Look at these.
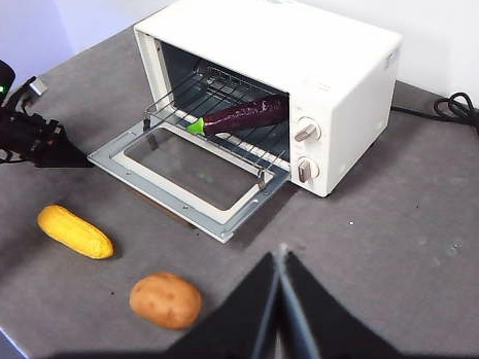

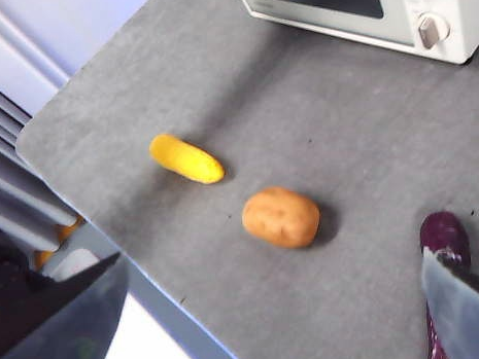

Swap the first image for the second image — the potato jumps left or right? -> right
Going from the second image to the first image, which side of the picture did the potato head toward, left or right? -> left
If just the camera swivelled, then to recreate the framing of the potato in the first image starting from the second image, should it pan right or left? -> right
